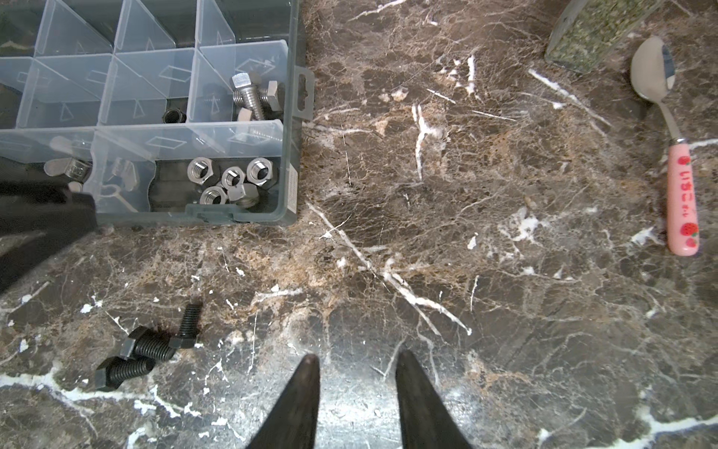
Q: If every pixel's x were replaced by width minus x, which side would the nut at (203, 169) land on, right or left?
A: Right
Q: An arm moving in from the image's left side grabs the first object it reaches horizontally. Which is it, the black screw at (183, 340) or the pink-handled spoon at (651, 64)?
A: The black screw
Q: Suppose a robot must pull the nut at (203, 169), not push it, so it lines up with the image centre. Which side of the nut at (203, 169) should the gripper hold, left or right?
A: Right
